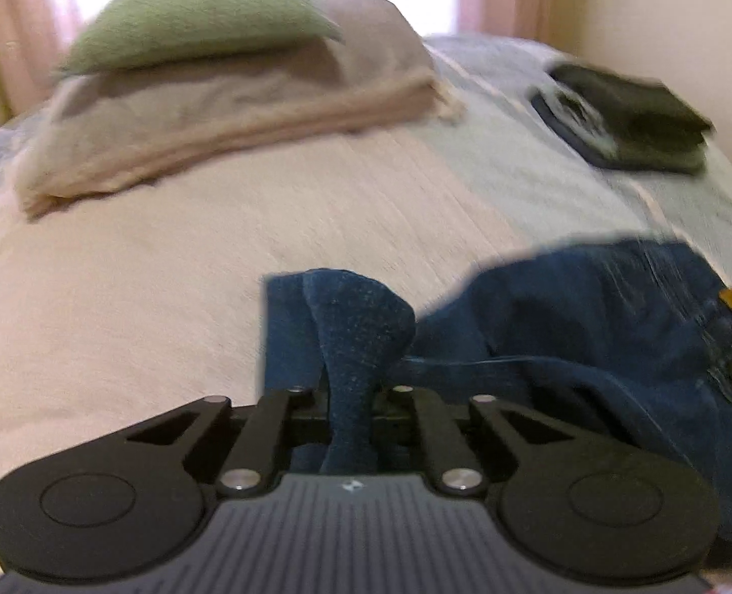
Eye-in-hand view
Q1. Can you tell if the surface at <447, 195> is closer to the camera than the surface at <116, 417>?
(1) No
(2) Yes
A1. (1) No

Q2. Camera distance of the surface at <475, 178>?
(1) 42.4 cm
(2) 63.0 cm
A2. (1) 42.4 cm

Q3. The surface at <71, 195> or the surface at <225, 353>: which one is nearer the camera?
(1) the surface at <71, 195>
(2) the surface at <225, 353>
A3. (2) the surface at <225, 353>

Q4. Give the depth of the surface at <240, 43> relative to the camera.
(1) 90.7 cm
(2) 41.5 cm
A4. (2) 41.5 cm

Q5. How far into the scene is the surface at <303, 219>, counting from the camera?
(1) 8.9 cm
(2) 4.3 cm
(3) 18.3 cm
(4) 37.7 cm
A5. (4) 37.7 cm

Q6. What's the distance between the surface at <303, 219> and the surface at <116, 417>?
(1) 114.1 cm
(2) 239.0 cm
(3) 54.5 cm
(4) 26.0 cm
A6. (4) 26.0 cm

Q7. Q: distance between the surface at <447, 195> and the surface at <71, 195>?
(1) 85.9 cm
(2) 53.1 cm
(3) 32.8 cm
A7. (2) 53.1 cm

